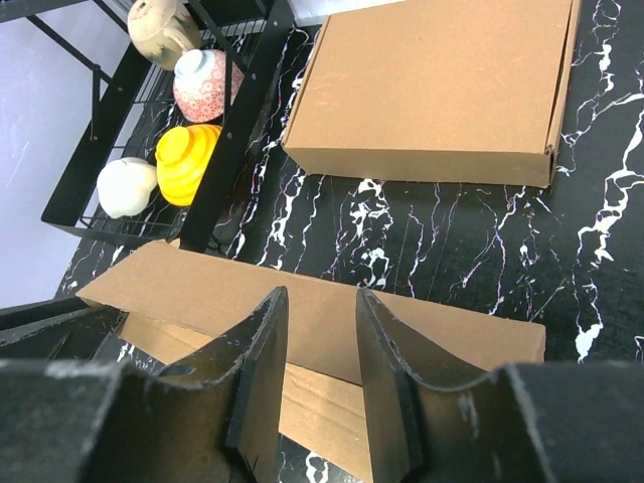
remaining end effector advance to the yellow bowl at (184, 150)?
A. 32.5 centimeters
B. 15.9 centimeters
A.

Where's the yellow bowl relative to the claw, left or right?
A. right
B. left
B.

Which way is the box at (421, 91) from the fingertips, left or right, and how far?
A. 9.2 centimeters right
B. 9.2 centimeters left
A.

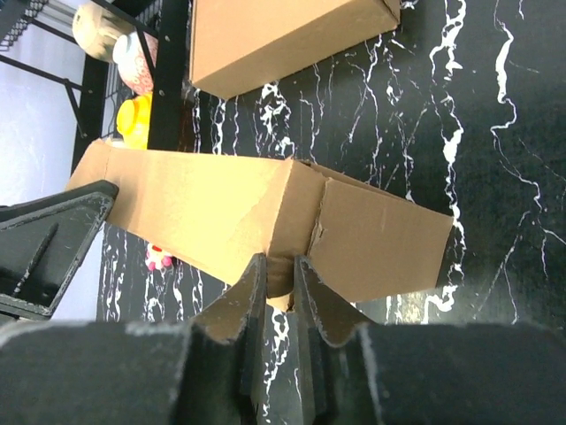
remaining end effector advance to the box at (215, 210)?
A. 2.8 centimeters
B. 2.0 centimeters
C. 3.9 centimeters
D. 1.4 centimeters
C.

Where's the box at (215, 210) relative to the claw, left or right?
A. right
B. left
B.

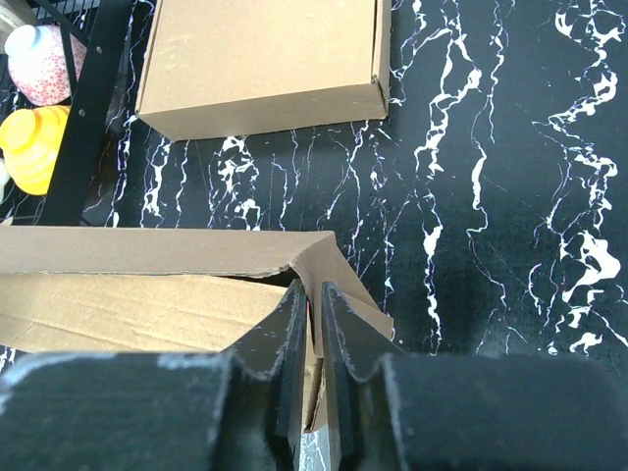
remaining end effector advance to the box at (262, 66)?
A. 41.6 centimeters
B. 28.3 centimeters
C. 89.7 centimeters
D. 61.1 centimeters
B.

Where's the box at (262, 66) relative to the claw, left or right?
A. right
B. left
B.

